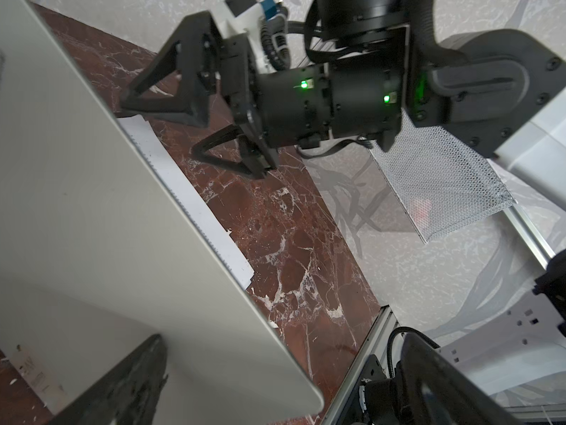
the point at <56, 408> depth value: 17 cm.
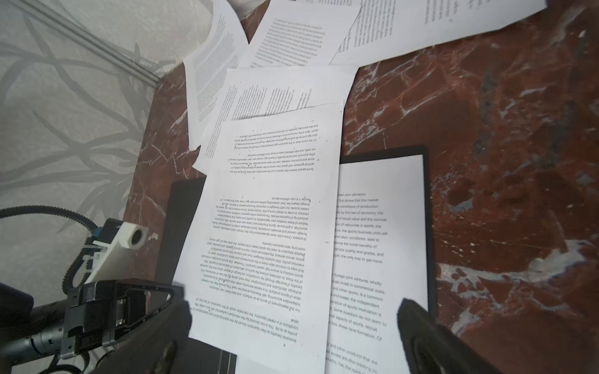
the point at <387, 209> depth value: 21 cm.
